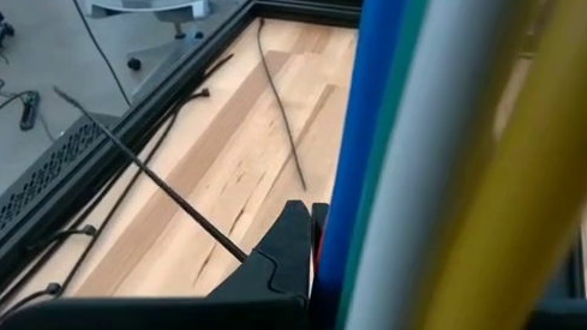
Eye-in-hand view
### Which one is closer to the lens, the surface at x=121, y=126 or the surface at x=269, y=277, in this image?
That would be the surface at x=269, y=277.

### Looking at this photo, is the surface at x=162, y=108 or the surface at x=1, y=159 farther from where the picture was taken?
The surface at x=1, y=159, it's more distant.

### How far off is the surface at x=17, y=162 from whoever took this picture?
It's roughly 156.8 centimeters from the lens.

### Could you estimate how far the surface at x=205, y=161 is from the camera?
33.9 centimeters or so.

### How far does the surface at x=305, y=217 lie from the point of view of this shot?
It's 9.4 centimeters away.

